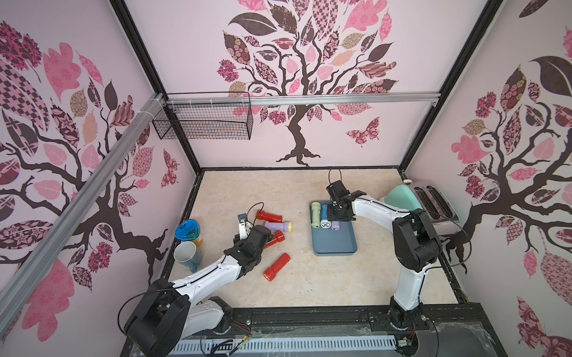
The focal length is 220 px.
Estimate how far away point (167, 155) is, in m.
0.989
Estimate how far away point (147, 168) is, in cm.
84.6
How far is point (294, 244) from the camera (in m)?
0.940
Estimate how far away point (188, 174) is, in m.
1.184
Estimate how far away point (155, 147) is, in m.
0.890
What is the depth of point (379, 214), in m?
0.597
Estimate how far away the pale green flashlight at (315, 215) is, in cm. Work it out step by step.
Real size ~ 12.4 cm
Opposite edges: (315, 202), (315, 228)
Size in pixels = 228 - 202 = 26 px
Depth = focal length * real size / size in pixels = 220 * 12.4 / 26 = 104.9 cm
